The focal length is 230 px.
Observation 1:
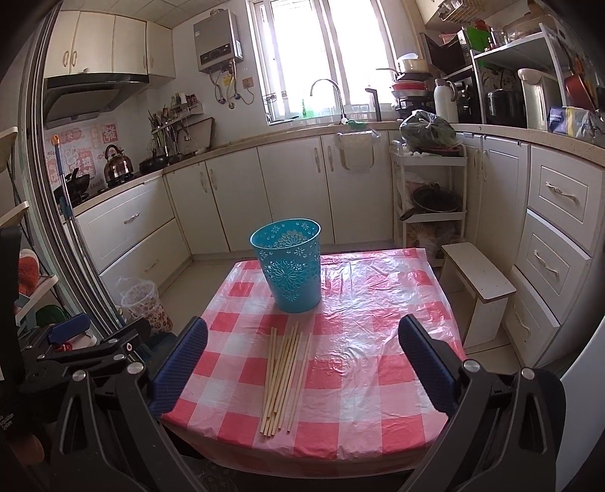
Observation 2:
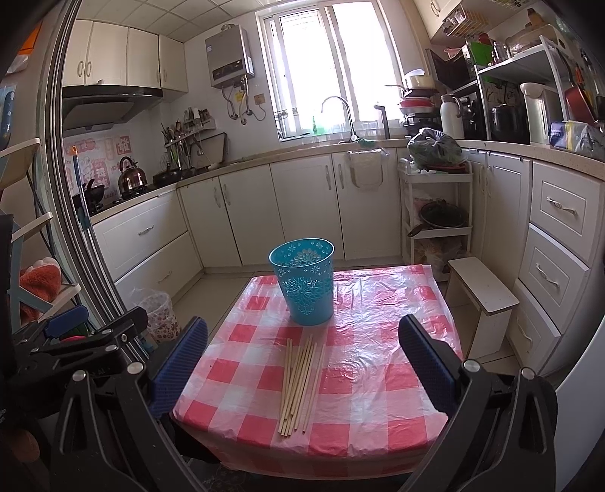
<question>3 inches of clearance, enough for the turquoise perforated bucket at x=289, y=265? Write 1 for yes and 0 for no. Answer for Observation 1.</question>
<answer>0</answer>
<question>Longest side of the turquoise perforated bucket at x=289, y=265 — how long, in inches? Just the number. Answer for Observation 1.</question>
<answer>7.6</answer>
